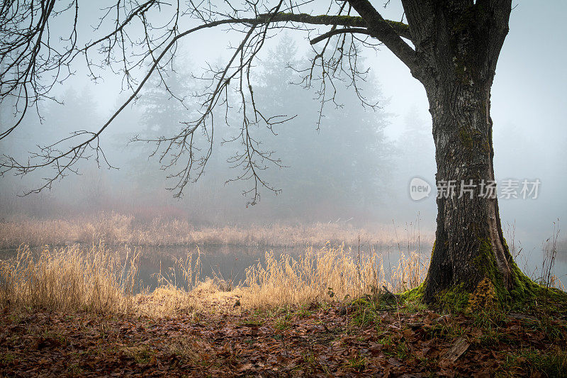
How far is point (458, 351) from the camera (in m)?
2.318
